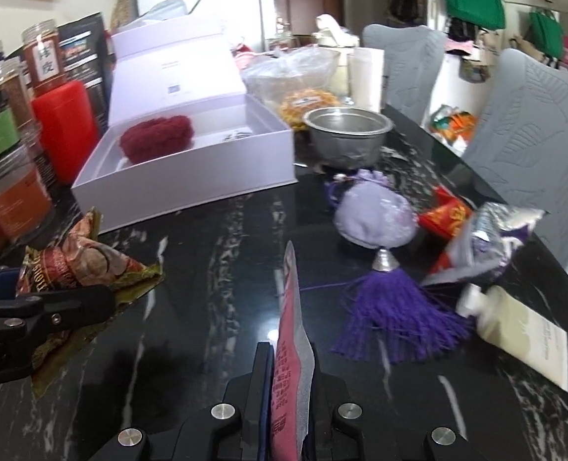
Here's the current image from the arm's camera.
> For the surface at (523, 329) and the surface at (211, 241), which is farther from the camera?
surface at (211, 241)
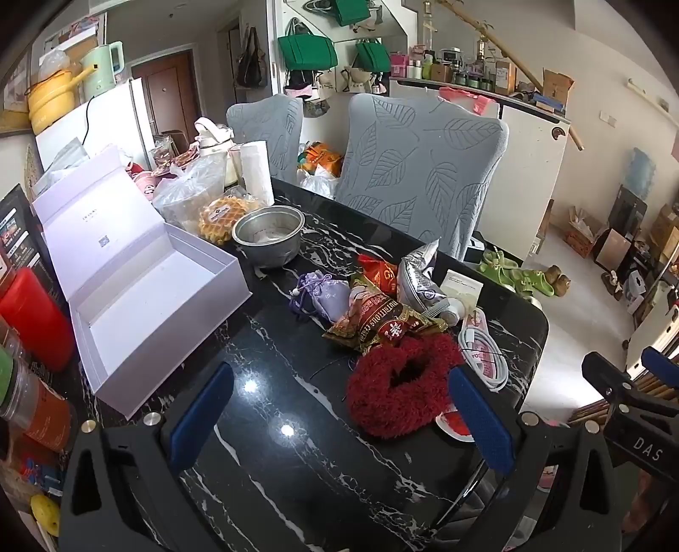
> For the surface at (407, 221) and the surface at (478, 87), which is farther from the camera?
surface at (478, 87)
